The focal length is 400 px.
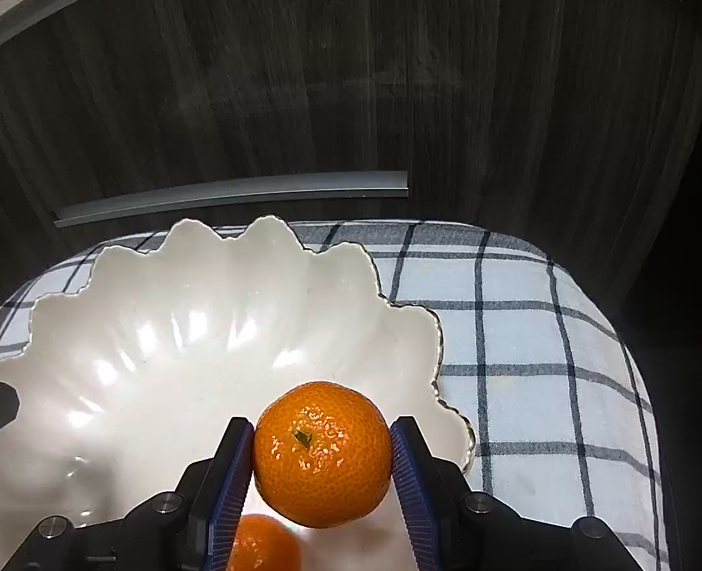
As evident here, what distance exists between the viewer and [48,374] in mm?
210

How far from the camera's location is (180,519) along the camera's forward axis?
67mm

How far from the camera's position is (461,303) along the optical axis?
280 mm

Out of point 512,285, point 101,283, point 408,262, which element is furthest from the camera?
point 408,262

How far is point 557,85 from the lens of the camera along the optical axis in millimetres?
390

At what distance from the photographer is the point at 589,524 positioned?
6.3 cm

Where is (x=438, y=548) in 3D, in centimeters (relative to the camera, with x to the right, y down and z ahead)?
(1.8, 5.0, 6.5)

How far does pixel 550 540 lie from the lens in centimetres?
6.5

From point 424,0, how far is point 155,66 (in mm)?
314

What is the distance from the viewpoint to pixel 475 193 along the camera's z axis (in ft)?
1.70

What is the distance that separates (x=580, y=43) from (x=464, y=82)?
0.16m

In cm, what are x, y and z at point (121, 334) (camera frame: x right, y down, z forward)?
(-16.1, 3.2, 24.8)

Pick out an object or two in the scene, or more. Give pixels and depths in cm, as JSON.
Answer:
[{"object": "big mandarin", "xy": [321, 452], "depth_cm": 10.1}, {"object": "smaller orange", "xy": [262, 561], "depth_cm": 13.7}]

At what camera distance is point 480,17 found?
0.34m

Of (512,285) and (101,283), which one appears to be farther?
(512,285)

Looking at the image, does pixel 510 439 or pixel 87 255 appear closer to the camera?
pixel 510 439

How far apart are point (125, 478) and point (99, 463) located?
25 mm

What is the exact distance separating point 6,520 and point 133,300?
6.94 inches
